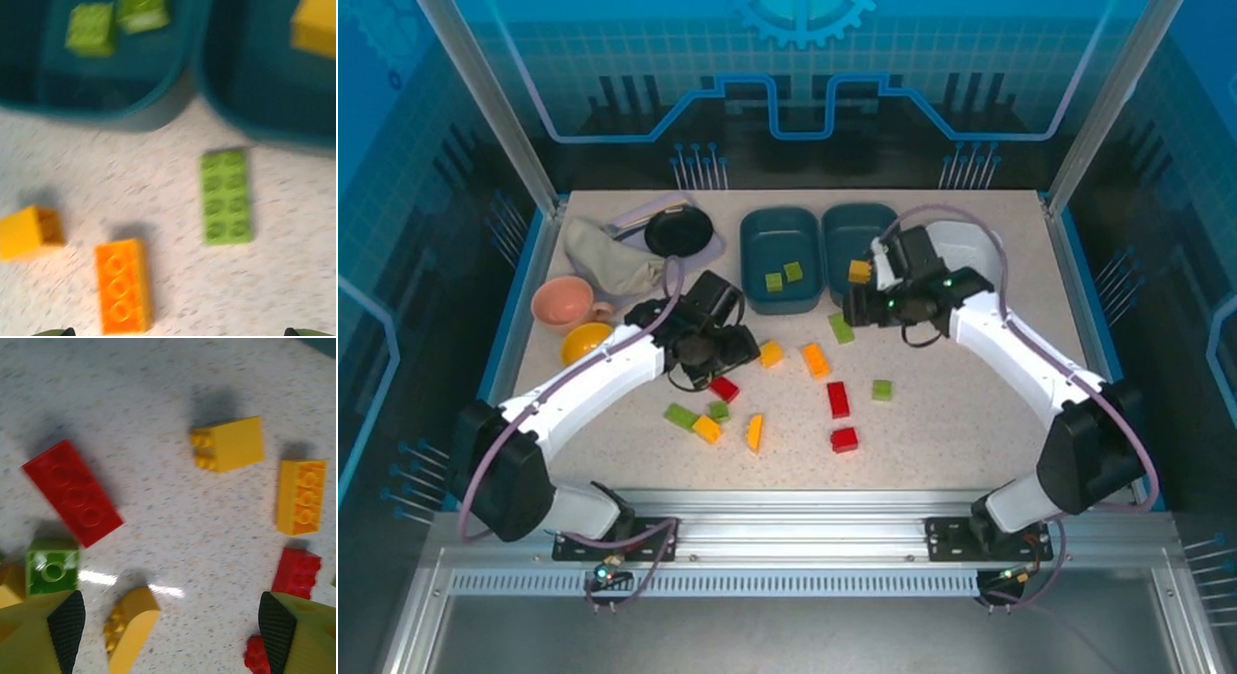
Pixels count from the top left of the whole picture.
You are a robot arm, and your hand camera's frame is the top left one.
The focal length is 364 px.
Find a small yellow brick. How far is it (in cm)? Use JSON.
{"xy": [28, 230], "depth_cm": 26.5}
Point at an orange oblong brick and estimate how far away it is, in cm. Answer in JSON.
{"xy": [123, 286], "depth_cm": 25.1}
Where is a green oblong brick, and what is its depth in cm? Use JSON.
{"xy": [227, 195], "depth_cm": 24.7}
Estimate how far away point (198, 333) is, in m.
0.253
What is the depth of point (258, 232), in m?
0.249
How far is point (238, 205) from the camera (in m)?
0.244
